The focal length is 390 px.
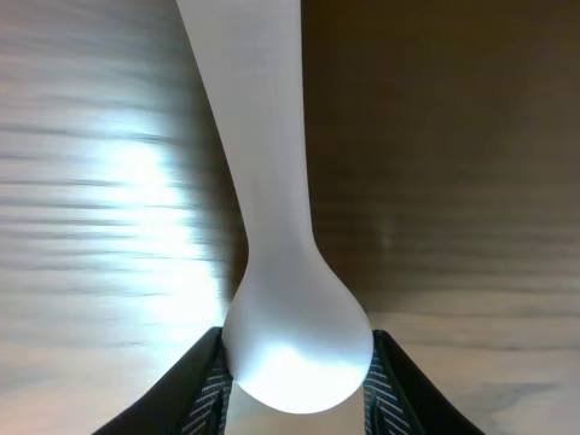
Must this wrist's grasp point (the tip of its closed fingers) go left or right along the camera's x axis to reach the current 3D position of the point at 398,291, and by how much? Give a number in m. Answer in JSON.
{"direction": "right", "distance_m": 0.027}

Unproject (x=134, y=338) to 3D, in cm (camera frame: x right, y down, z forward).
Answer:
(-4.3, 3.4, 11.0)

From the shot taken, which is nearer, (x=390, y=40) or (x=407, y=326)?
(x=390, y=40)

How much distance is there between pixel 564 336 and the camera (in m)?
0.113

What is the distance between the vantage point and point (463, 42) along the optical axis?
0.229 feet

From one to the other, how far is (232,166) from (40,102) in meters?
0.038

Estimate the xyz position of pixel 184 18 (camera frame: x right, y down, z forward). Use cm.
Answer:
(-1.8, -3.4, 6.7)

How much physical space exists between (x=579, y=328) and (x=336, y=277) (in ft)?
0.254

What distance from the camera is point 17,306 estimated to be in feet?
0.336

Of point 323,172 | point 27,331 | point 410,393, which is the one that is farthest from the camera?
point 27,331

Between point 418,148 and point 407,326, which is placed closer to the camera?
point 418,148

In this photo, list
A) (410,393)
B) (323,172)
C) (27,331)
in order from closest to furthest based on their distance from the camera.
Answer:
(410,393), (323,172), (27,331)

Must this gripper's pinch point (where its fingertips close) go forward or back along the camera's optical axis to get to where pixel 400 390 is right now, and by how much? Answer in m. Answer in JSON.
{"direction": "back", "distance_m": 0.031}

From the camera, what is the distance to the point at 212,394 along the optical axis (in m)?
0.081

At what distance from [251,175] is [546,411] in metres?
0.134

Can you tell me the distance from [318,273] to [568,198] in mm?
60

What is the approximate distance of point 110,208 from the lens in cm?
8.7

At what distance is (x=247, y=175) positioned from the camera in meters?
0.081

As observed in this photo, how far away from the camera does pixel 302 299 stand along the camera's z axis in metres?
0.087

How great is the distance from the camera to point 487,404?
130 millimetres

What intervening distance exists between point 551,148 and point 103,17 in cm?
9.0

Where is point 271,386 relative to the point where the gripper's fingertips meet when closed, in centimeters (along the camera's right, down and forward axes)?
(-0.5, 0.5, -0.4)

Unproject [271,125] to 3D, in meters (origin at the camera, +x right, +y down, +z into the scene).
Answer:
(-0.004, -0.018, 0.077)

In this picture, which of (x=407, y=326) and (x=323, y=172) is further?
(x=407, y=326)

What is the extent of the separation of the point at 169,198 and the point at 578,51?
8.5 cm

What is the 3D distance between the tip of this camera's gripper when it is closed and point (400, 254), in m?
0.036

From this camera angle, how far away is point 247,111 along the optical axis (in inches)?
2.96
